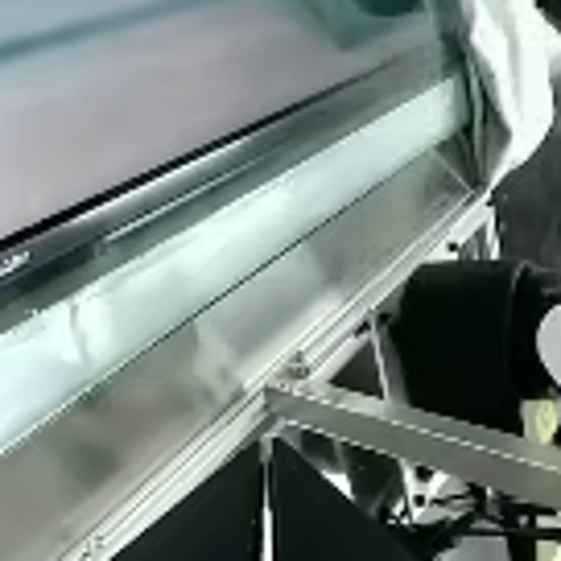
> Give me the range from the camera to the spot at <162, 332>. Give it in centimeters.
I'd estimate 44.8 centimeters.
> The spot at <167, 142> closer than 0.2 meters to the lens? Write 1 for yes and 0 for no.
0
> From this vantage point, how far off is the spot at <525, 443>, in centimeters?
The camera is 39.7 centimeters from the spot at <525, 443>.
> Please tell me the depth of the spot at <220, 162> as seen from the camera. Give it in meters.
About 0.505 meters from the camera.
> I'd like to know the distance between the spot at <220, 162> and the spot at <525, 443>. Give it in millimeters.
Close to 210 millimeters.
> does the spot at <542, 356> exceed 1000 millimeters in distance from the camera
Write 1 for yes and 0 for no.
0
